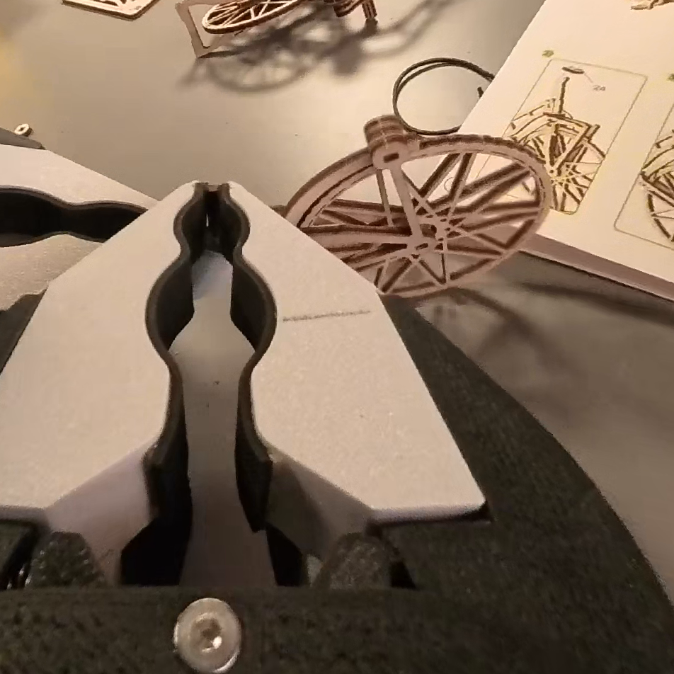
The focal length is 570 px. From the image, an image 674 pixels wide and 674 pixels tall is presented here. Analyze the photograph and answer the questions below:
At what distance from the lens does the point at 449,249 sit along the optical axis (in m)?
0.16

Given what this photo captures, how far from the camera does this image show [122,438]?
7.1 centimetres

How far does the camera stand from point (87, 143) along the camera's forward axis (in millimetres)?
256

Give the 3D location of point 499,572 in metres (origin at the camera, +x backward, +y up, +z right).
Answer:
(-0.068, -0.023, 0.015)

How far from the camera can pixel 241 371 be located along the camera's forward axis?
0.18 metres

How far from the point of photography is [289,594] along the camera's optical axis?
0.06 m

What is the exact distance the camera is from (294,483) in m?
0.07

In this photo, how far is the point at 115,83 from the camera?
11.00 inches

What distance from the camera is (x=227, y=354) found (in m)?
0.19

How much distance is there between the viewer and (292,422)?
7.7 cm
